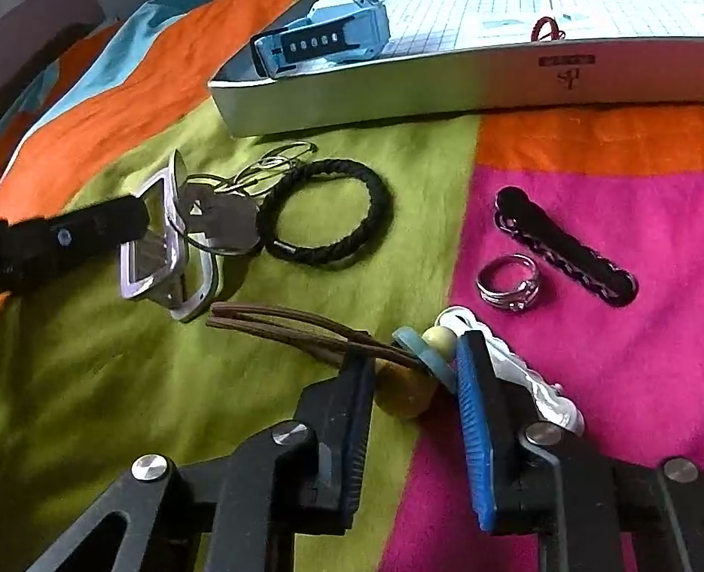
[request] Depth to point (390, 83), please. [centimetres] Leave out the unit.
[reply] 18.7
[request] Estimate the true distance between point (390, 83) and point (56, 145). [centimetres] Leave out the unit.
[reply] 26.5
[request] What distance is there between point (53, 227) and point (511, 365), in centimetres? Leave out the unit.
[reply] 15.1
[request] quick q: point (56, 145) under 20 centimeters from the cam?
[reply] no
